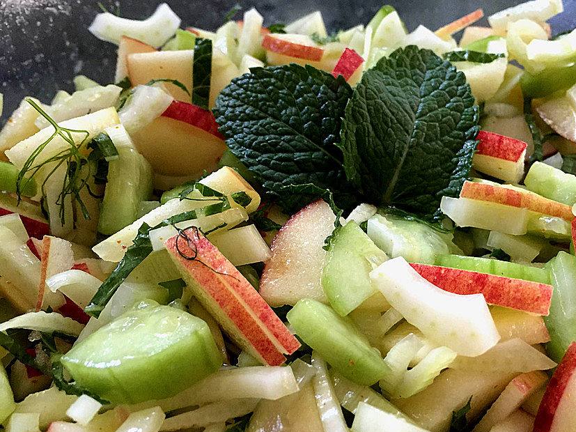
**i wonder if the mint sprig at (410, 131) is wider than 3 in
Return JSON.**
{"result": false}

**Which is farther out, the apple slice at (490, 287) or the mint sprig at (410, 131)? Return JSON.**
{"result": "mint sprig"}

**Please tell me the depth of the cucumber chunk at (144, 355) as seen from the camera. In inches, please. Round it. Return JSON.**
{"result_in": 7}

**Camera-to-pale cucumber flesh at (337, 342) range? In inches, please. Round it. Return JSON.**
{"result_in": 7}

**Report the longest visible dimension of the pale cucumber flesh at (337, 342). In inches, please. Round it. Return JSON.**
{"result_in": 1}

